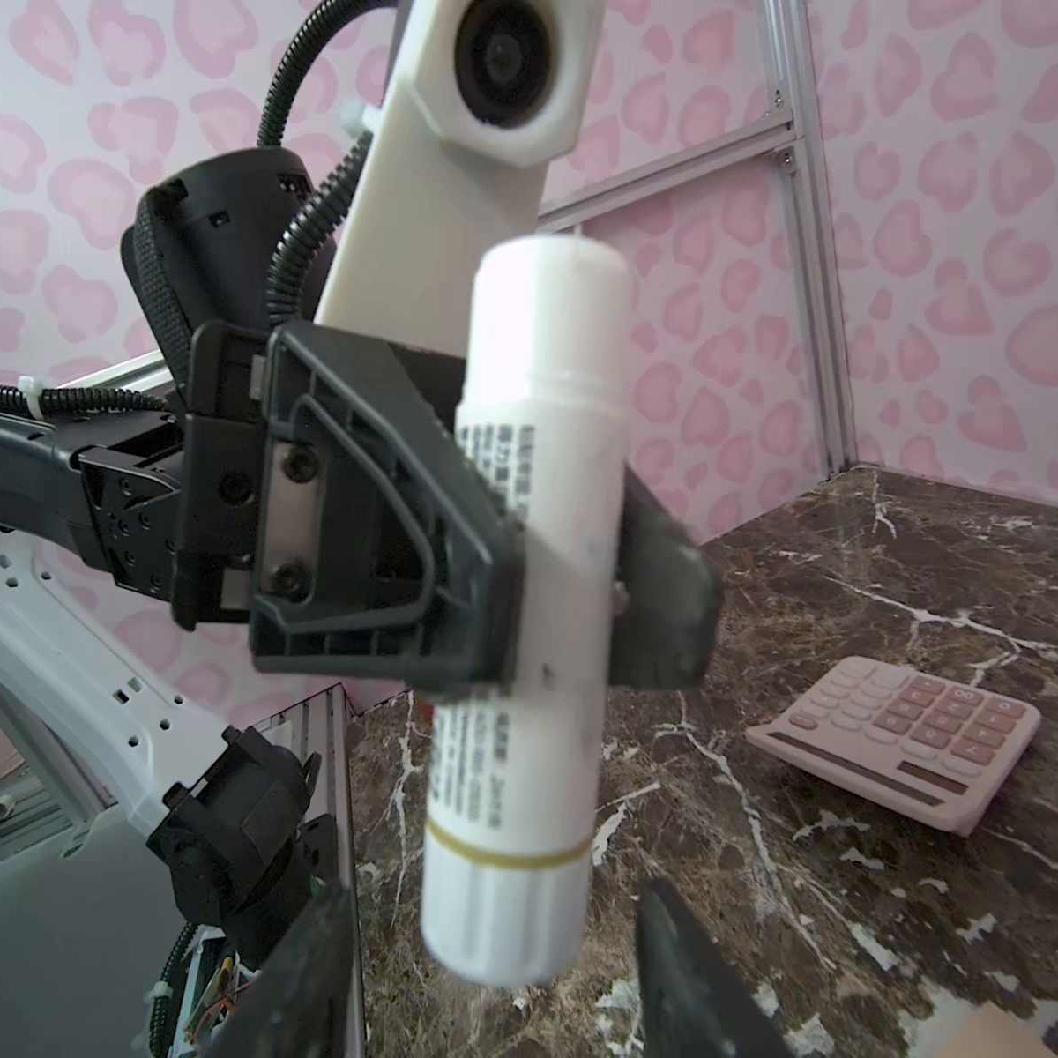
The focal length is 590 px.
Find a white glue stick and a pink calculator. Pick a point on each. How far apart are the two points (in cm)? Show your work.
White glue stick: pixel (545, 398), depth ≈ 7.6 cm
Pink calculator: pixel (915, 740), depth ≈ 37.0 cm
Offset across the image ≈ 29.2 cm
Depth offset = 37.0 - 7.6 = 29.4 cm
Total distance = sqrt(offset across the image^2 + depth offset^2) = sqrt(29.2^2 + 29.4^2) = 41.4 cm
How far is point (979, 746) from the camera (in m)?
0.35
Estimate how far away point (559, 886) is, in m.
0.08
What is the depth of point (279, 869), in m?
0.40
